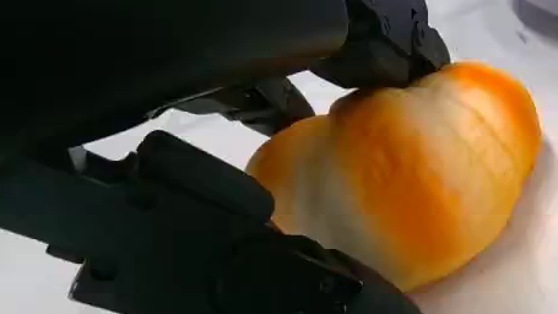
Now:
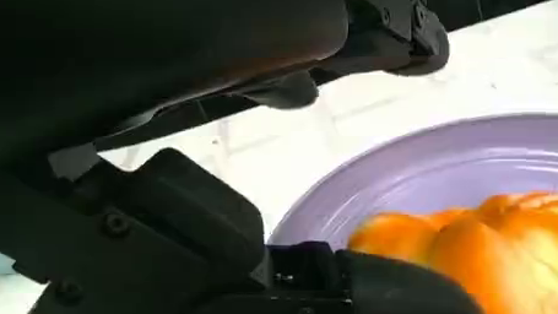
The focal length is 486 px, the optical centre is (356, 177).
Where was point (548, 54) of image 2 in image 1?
out of view
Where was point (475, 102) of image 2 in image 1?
out of view
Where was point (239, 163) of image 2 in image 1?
out of view
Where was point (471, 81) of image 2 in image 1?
out of view
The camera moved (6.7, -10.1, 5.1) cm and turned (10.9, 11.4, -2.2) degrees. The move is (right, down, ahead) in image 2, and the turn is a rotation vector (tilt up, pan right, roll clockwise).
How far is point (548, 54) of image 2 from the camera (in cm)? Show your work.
Match in image 1: out of view, so can't triangulate
Depth: about 40.1 cm
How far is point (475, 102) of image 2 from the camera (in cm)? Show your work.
Match in image 1: out of view, so can't triangulate
Depth: about 36.9 cm
